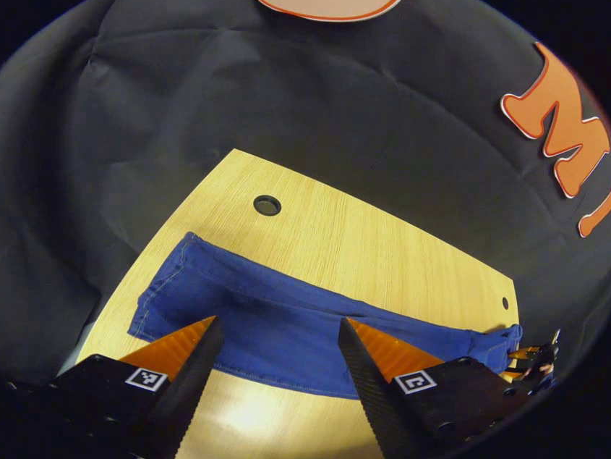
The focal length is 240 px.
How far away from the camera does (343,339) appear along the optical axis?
13.6 centimetres

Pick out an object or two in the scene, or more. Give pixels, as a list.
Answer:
- wooden table (369, 250)

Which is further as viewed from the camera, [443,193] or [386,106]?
[443,193]

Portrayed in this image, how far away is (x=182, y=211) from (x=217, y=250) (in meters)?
0.084

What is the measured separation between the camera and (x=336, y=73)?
0.902 feet

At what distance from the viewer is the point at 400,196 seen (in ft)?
1.560

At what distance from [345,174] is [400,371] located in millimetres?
430

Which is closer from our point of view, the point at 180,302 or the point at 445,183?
the point at 180,302

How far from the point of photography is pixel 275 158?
0.447 m

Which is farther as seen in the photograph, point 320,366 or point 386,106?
point 386,106

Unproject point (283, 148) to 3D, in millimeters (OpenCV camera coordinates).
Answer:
(-42, -182, 428)

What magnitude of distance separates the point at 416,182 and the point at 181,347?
48.2 cm

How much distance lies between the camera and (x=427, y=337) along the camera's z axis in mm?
314

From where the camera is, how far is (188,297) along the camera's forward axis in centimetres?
22.1

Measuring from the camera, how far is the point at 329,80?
289 mm

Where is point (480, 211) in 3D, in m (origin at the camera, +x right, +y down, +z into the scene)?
(0.411, -0.046, 0.425)

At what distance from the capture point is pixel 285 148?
42.7 centimetres

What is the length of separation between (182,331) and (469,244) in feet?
2.245
